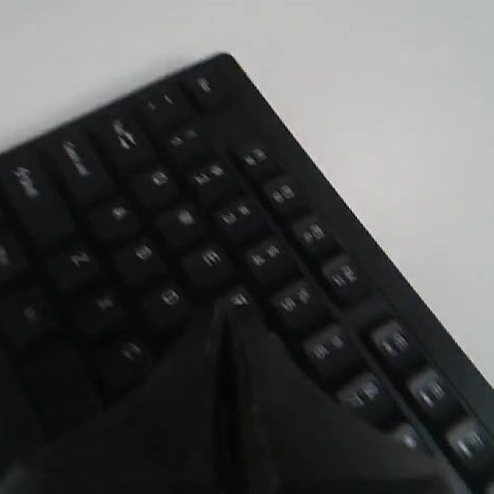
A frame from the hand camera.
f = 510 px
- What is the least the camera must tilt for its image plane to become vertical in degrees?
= 68
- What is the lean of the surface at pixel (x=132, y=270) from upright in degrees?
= 89
